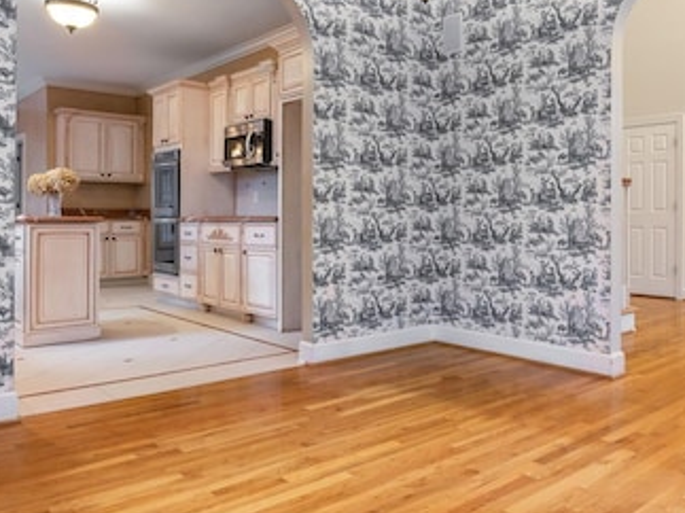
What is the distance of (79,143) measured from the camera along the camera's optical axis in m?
8.97

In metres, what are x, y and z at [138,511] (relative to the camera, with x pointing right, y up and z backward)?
(-0.64, -0.83, -2.18)

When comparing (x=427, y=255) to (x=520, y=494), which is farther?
(x=427, y=255)

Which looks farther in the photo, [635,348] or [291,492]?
[635,348]

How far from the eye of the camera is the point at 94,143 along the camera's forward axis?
9.08 m

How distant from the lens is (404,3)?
173 inches

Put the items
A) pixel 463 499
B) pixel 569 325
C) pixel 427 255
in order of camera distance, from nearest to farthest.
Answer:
pixel 463 499
pixel 569 325
pixel 427 255

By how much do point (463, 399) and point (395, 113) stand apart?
7.08 ft

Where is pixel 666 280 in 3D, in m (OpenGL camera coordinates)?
(3.83, -0.29, -6.75)

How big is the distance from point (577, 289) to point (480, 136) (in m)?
1.31

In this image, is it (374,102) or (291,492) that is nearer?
(291,492)

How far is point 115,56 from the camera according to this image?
7798 mm

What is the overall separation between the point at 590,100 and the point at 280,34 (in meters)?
3.25

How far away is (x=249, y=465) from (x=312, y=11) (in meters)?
2.85

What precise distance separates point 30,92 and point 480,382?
8744mm

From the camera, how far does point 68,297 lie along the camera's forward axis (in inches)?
201

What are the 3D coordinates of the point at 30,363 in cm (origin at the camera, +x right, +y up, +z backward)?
(-200, -69, -442)

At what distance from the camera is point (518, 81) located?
400 centimetres

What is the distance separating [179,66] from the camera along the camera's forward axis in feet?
27.1

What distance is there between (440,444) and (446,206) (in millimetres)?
2305

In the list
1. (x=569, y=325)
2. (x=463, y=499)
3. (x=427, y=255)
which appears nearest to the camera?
(x=463, y=499)

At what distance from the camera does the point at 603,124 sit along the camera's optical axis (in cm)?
353

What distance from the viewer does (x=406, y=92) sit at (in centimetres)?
444
